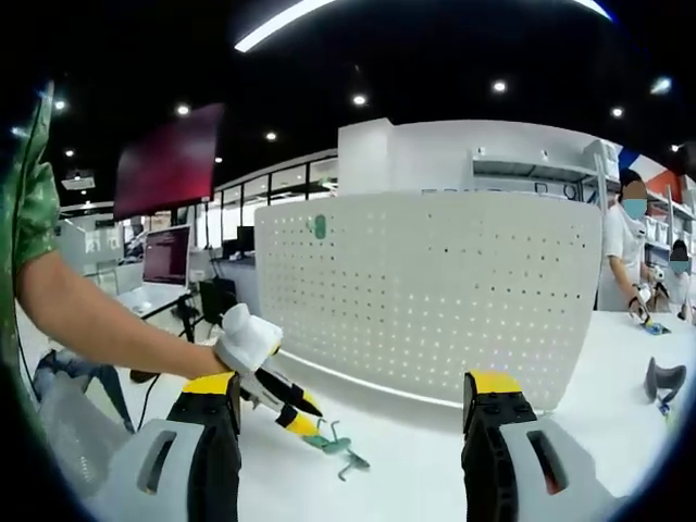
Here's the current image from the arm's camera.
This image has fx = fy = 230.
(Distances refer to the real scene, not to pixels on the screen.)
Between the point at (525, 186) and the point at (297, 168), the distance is three hundred ninety centimetres.
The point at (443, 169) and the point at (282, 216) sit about two hundred fifty-nine centimetres from each other.
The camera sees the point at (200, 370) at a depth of twenty-two centimetres.
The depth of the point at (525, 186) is one hundred ninety-six centimetres.
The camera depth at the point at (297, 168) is four hundred twelve centimetres.
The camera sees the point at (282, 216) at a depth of forty-eight centimetres.
